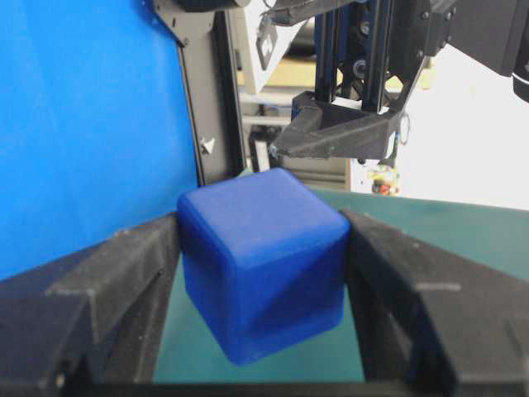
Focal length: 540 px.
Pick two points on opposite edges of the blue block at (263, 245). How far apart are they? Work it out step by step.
Physical size ≈ 5.2 cm
Edge pixels: (245, 177), (291, 344)
Size in pixels = √((291 - 245)² + (344 - 177)²) = 173 px
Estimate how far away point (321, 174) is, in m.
3.522
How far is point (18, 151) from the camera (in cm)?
44.1
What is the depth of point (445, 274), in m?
0.099
